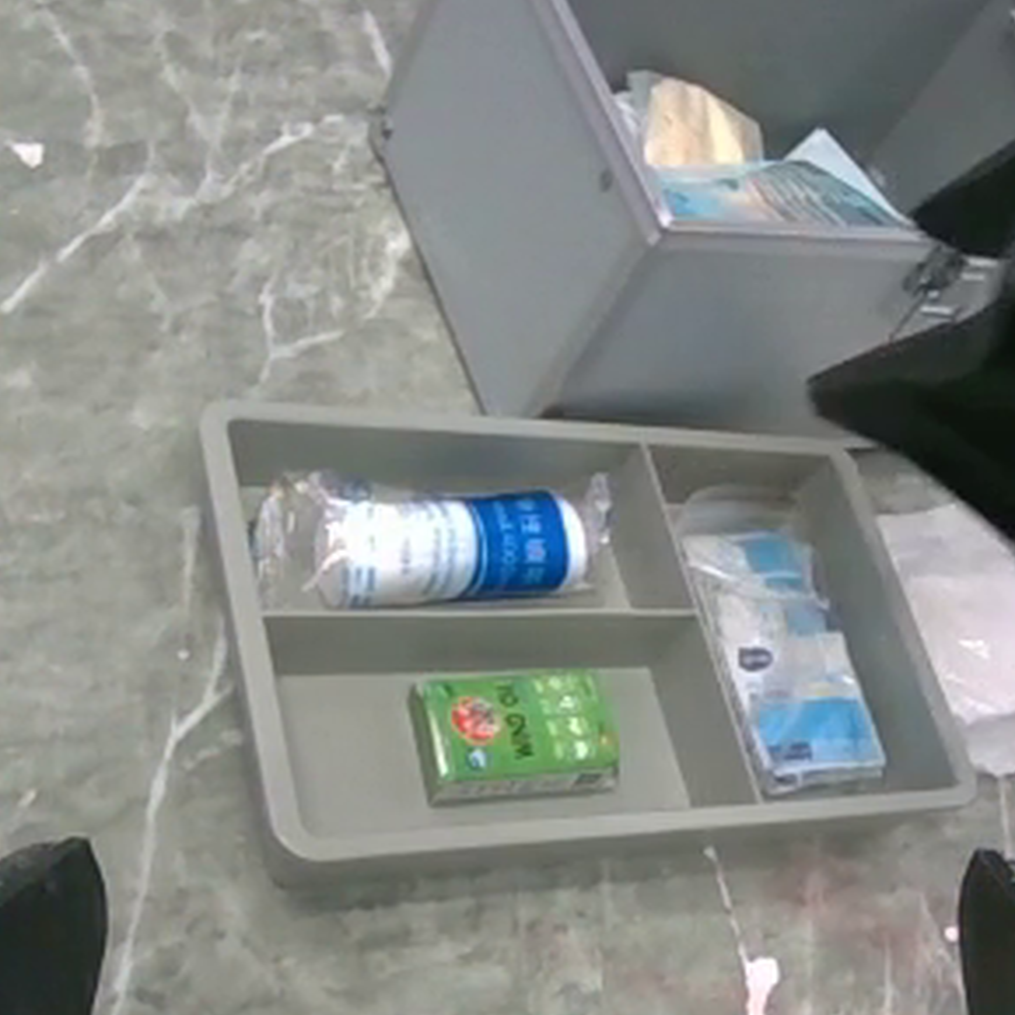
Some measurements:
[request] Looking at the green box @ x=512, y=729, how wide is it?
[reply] 37 mm
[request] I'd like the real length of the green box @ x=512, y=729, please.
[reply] 59 mm
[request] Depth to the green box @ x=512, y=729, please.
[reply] 440 mm
